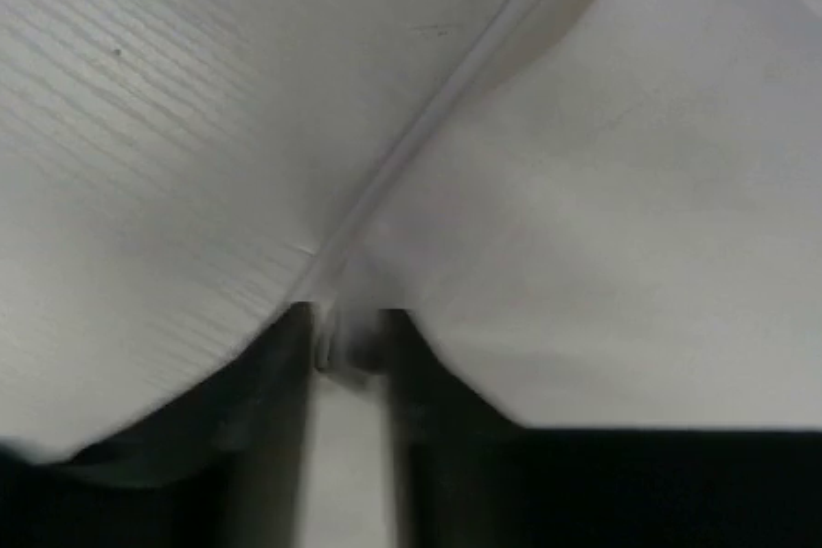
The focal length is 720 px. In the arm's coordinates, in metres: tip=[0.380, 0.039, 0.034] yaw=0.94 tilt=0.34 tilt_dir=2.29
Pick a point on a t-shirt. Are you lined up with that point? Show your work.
T-shirt: at (673, 210)
Spot straight below the gripper: (342, 286)
Offset right in the picture ≈ 0.071 m
Offset up in the picture ≈ 0.017 m
Picture right, in the arm's axes = (cos(yaw), sin(yaw)) = (cos(0.94), sin(0.94)) = (0.590, 0.808)
Picture up, in the arm's axes = (-sin(yaw), cos(yaw)) = (-0.808, 0.590)
Move = offset right * picture right + offset up * picture up = 0.071 * (0.590, 0.808) + 0.017 * (-0.808, 0.590) = (0.028, 0.067) m
Goal = tip + move = (0.380, 0.039) + (0.028, 0.067) = (0.408, 0.106) m
Distance to move = sqrt(0.028^2 + 0.067^2) = 0.073 m
Lined up (within 0.02 m)? 0.073 >= 0.02, so no
